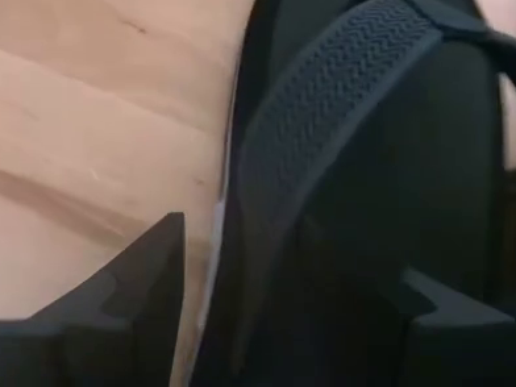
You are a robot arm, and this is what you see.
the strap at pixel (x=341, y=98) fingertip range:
4.0 cm
